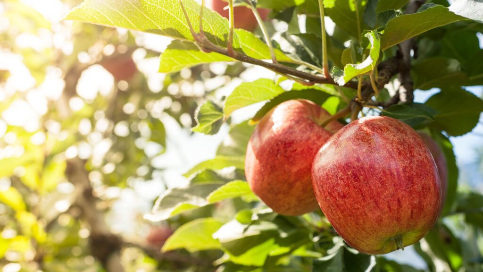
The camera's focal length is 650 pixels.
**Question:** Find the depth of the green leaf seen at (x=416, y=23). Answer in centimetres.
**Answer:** The depth is 39.8 centimetres.

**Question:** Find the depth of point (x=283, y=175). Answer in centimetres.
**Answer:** The depth is 45.8 centimetres.

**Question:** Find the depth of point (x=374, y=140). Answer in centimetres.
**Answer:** The depth is 40.0 centimetres.

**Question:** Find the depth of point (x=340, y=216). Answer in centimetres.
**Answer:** The depth is 40.0 centimetres.

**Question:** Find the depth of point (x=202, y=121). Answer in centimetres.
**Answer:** The depth is 47.7 centimetres.

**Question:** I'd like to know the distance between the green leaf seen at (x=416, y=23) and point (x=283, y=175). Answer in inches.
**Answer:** It's about 5.5 inches.

